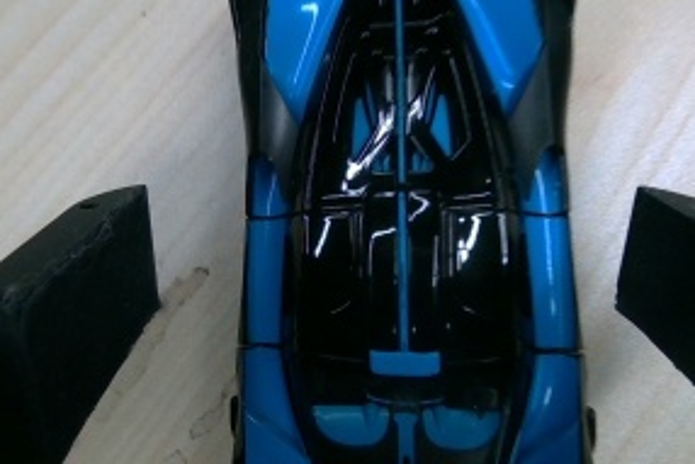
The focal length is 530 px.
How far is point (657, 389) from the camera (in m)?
0.112
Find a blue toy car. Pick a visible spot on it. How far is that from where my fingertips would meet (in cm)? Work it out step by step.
Where the fingertips would meet: at (385, 207), depth ≈ 11.4 cm
Blue toy car: at (409, 363), depth ≈ 8.9 cm
Ahead = object depth - fingertip depth = 8.9 - 11.4 = -2.5 cm
Right of the fingertips ≈ 0.2 cm
Down from the fingertips ≈ 2.5 cm
Straight-line distance = sqrt(ahead^2 + right^2 + down^2) = sqrt((-2.5)^2 + 0.2^2 + 2.5^2) = 3.5 cm
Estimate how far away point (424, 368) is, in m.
0.089
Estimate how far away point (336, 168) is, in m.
0.094
